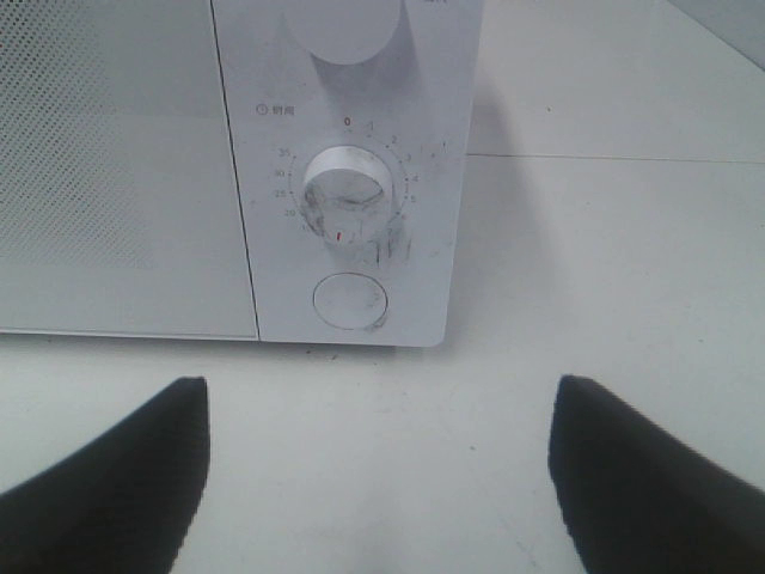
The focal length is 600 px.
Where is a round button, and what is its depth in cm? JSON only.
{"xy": [349, 299], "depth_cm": 28.4}
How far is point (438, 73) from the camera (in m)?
0.218
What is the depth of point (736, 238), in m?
0.424
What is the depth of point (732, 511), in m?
0.073
